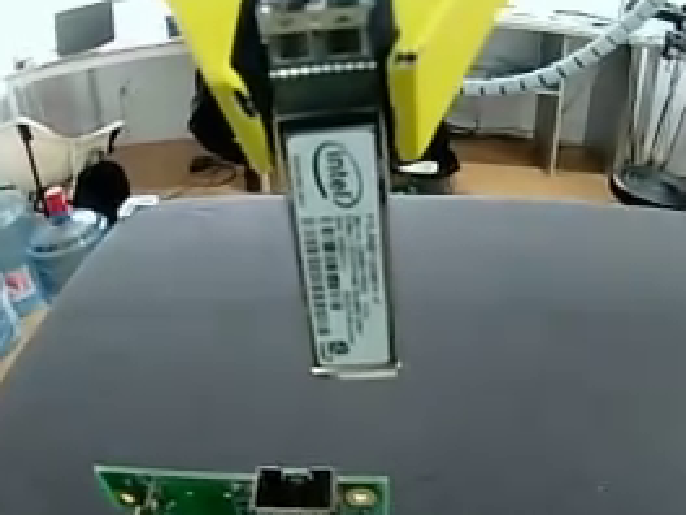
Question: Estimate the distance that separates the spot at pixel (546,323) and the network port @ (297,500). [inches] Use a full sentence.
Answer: The network port @ (297,500) lies at a distance from the spot at pixel (546,323) of about 12.4 in.

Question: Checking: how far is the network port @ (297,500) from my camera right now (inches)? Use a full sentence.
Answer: The estimated depth of the network port @ (297,500) from the camera is 4.0 in.

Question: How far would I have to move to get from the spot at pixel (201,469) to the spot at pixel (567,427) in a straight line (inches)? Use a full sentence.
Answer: The spot at pixel (201,469) and the spot at pixel (567,427) are 8.4 in apart.

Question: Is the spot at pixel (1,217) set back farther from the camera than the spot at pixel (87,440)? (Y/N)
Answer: Y.

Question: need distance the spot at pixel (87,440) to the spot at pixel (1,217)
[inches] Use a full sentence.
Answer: Taking depth into account, the spot at pixel (87,440) and the spot at pixel (1,217) are 64.9 in apart.

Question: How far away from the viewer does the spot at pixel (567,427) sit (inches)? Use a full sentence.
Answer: By my estimate, the spot at pixel (567,427) is 11.5 in from the camera.

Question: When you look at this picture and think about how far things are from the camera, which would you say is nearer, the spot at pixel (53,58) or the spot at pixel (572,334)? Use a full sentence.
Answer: Comparing how far the spot at pixel (53,58) and the spot at pixel (572,334) are from the camera, the nearer is the spot at pixel (572,334).

